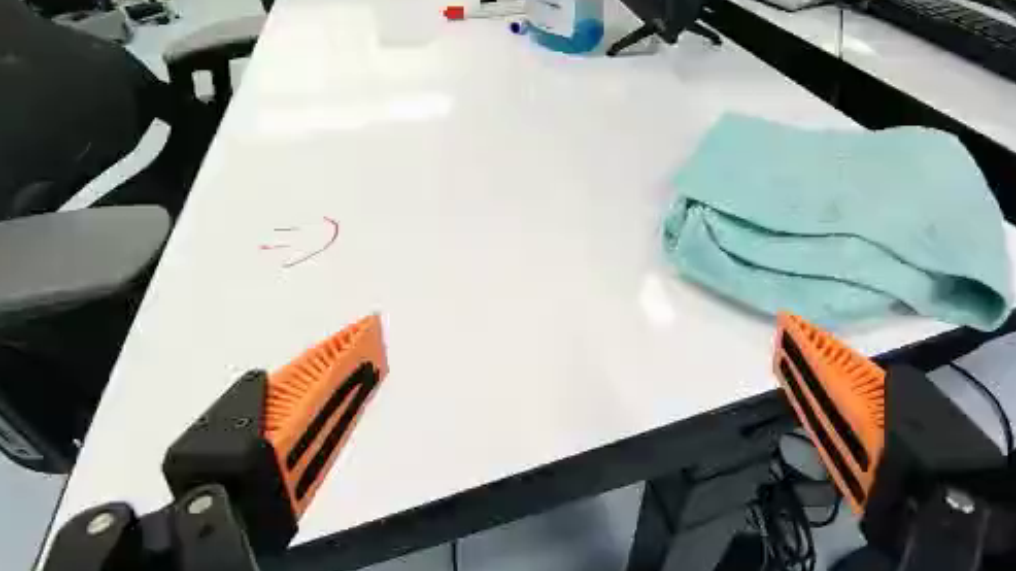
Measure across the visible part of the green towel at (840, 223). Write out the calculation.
Physical size: about 22.0 cm
Edge pixels: (667, 212), (1004, 235)
Apparent size = sqrt((1004 - 667)^2 + (235 - 212)^2) = 338 px
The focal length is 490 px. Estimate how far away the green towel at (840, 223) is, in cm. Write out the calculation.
Depth = focal length * physical size / apparent size = 490 * 22.0 / 338 = 31.9 cm
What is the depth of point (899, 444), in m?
0.109
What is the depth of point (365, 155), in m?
0.435
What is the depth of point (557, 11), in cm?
59.1
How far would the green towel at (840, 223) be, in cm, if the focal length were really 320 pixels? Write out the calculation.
Depth = focal length * physical size / apparent size = 320 * 22.0 / 338 = 20.8 cm
